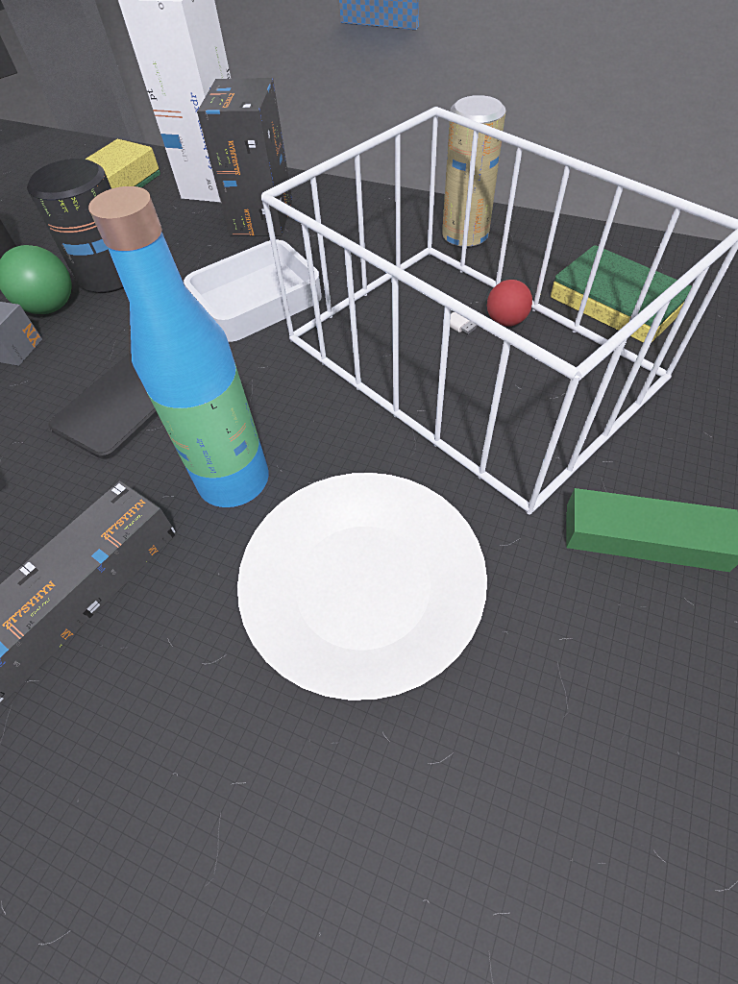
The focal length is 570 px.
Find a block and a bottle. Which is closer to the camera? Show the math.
Block: at (652, 529), depth ≈ 39.8 cm
Bottle: at (182, 355), depth ≈ 33.2 cm
Depths: 33.2 < 39.8
Closer: bottle
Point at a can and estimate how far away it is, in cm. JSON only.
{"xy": [460, 170], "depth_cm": 57.2}
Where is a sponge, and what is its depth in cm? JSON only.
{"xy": [615, 290], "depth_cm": 54.6}
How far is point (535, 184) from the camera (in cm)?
185.5
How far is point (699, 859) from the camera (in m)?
0.308
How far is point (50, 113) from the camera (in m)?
2.345
